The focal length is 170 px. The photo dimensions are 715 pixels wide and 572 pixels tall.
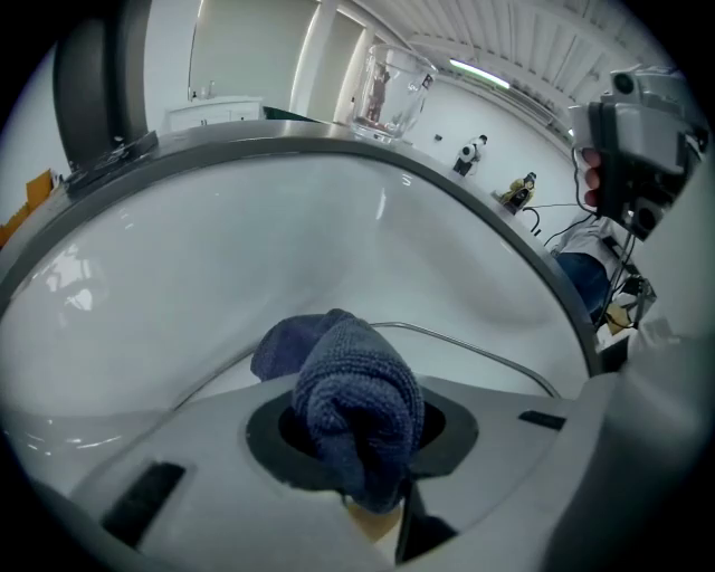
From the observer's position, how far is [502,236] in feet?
0.413

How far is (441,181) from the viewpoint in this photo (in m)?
0.132

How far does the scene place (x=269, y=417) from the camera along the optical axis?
0.153ft

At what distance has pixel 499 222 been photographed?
0.404ft

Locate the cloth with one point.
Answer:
[352,397]

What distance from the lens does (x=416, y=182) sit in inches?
5.59
